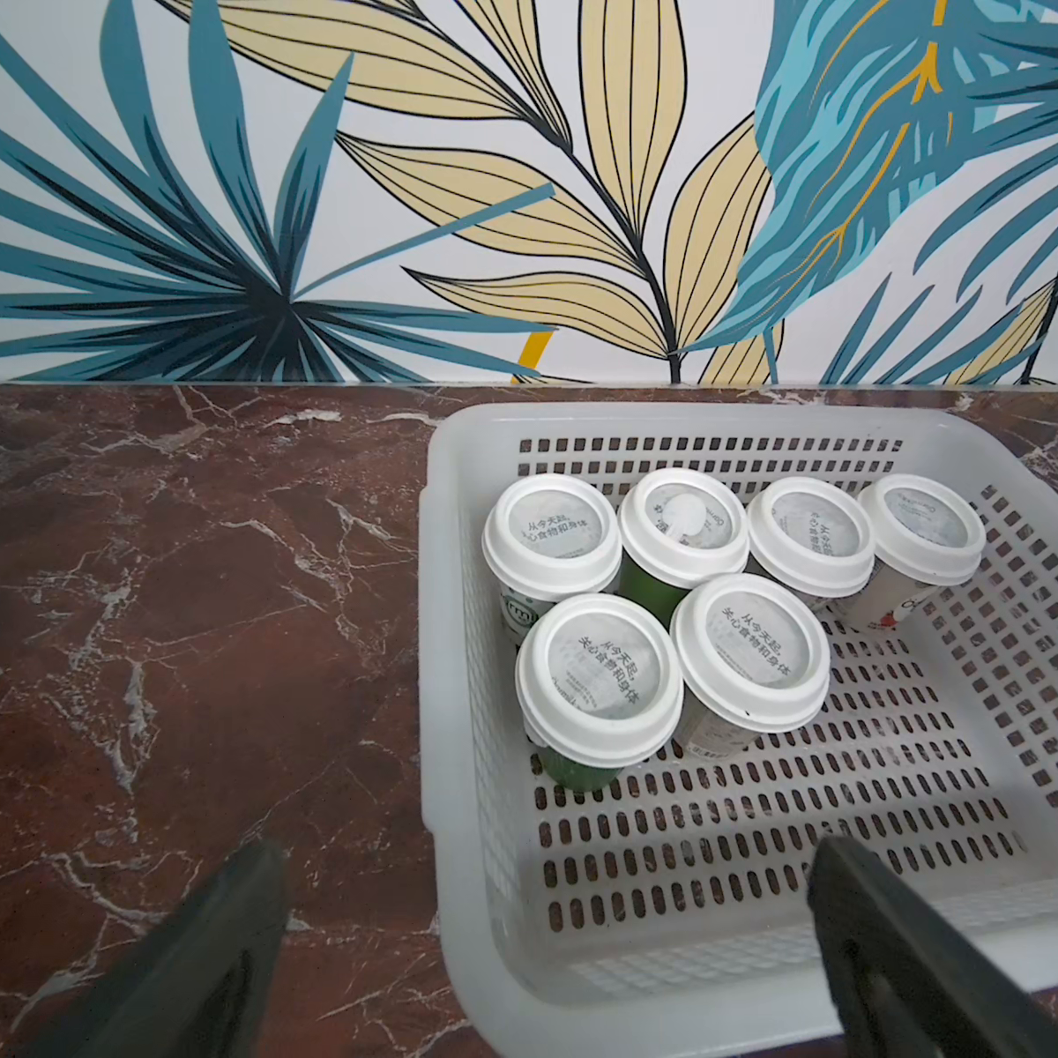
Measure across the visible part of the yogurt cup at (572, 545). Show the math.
Physical span ≈ 6.6 cm
Edge pixels: (491, 570), (617, 532)
Span in pixels = √((617 - 491)² + (570 - 532)²) = 132 px
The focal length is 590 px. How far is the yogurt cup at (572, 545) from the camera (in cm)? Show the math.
Depth = focal length · physical span / span in pixels = 590 · 6.6 / 132 = 29.5 cm
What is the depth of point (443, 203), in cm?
44.6
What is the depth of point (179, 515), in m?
0.384
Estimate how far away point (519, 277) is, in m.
0.494
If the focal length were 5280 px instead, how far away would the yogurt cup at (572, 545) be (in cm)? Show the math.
Depth = focal length · physical span / span in pixels = 5280 · 6.6 / 132 = 264.0 cm
